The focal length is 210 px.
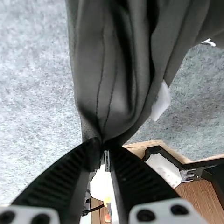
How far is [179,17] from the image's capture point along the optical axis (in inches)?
4.54

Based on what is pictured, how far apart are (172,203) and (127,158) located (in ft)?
0.123

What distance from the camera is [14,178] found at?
24.5 centimetres

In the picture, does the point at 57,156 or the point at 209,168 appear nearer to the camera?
the point at 57,156

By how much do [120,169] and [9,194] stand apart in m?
0.228

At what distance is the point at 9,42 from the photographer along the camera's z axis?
131 millimetres

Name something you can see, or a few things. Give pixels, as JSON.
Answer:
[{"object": "shirt", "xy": [120, 70]}]

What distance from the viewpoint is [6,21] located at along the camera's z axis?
122mm

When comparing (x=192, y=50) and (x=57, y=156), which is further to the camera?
(x=57, y=156)

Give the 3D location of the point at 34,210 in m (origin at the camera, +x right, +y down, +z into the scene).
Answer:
(-0.027, 0.034, 0.074)

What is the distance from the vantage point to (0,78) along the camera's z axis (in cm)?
14.9

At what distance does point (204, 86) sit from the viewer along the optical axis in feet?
0.571

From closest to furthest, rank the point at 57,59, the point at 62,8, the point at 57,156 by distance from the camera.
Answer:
the point at 62,8, the point at 57,59, the point at 57,156

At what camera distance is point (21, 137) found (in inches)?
7.65

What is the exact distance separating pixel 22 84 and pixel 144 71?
89mm

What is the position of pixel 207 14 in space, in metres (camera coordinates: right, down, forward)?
(0.053, -0.054, 0.118)

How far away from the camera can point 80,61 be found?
12.9cm

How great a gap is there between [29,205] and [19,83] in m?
0.099
